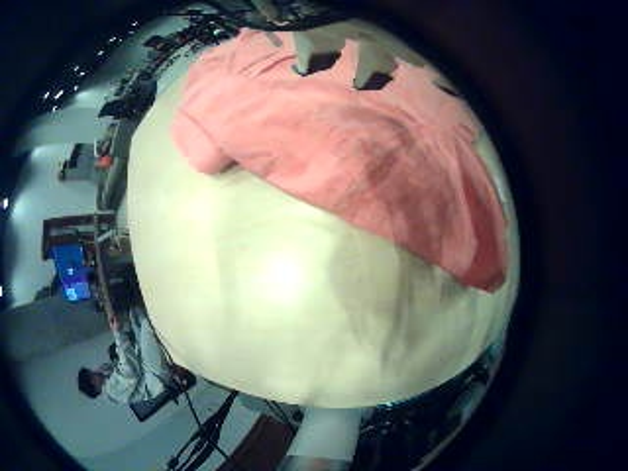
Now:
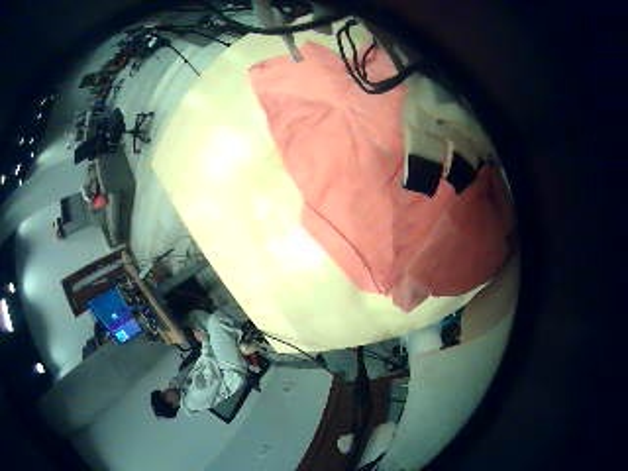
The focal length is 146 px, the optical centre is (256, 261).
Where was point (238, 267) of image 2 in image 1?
[141, 247]
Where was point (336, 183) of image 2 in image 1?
[194, 152]
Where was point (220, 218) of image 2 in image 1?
[141, 194]
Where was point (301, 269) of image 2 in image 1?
[173, 262]
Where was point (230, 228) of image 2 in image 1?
[143, 204]
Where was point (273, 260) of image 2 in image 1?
[158, 244]
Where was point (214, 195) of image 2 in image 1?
[144, 171]
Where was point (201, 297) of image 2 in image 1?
hidden
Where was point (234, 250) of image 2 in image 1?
[141, 227]
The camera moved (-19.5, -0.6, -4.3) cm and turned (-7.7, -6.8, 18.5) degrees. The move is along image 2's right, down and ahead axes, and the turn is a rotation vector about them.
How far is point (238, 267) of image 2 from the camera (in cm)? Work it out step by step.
In image 1: (141, 247)
Lens distortion: too large to triangulate
Depth ~ 36.5 cm
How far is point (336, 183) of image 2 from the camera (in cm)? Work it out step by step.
In image 1: (194, 152)
Lens distortion: too large to triangulate
Depth ~ 16.5 cm
